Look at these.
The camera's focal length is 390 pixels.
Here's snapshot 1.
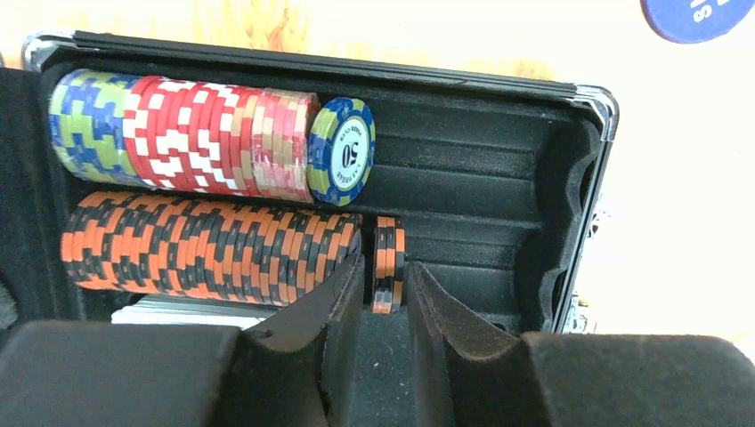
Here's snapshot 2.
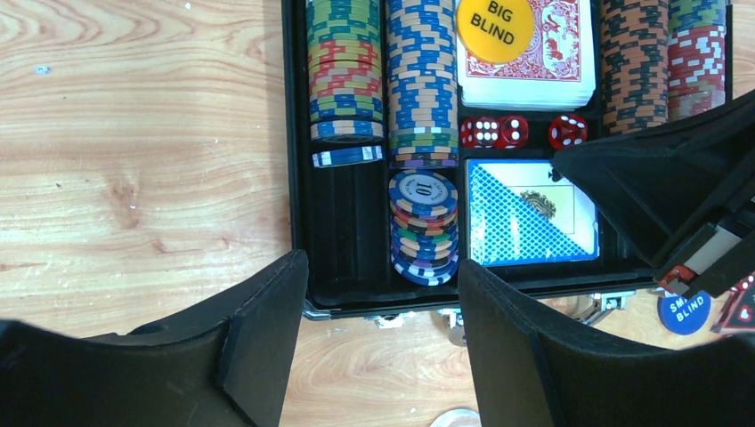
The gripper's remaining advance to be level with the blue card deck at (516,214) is 72 millimetres.
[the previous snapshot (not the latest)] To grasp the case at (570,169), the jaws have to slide right.
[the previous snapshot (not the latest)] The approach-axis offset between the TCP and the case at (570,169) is 25 millimetres.
